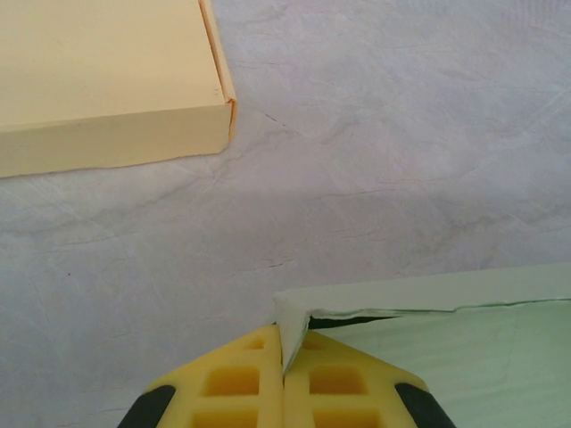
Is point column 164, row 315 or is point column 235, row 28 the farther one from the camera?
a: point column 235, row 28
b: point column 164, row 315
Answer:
a
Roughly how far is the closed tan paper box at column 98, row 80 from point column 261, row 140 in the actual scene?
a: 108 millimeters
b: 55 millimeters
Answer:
a
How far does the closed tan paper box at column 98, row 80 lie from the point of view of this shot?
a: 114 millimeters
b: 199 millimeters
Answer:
b
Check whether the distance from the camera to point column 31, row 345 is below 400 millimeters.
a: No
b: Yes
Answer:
b
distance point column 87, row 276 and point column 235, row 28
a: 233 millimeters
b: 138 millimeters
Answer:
a
